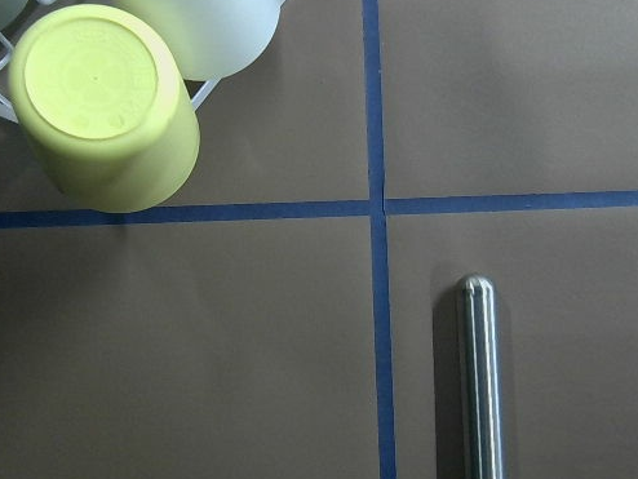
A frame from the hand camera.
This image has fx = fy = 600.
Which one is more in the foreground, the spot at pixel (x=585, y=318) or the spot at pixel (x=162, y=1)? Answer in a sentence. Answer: Of the spot at pixel (x=585, y=318) and the spot at pixel (x=162, y=1), the lower depth value goes to the spot at pixel (x=162, y=1).
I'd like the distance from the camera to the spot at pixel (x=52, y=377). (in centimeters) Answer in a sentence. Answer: The distance from the camera to the spot at pixel (x=52, y=377) is 36.5 cm.
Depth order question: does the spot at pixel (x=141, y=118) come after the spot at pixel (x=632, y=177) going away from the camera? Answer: No.
